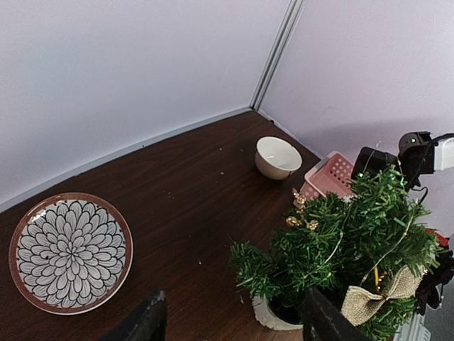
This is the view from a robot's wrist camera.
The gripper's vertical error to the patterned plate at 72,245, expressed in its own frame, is 140 millimeters down.
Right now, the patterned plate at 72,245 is 343 millimeters from the gripper tips.
